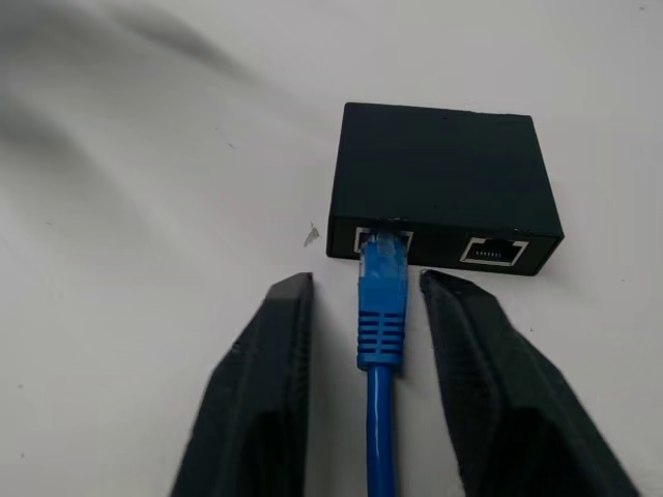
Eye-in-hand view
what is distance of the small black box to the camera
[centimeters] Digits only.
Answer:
10.5
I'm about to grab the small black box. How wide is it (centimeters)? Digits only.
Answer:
5.5
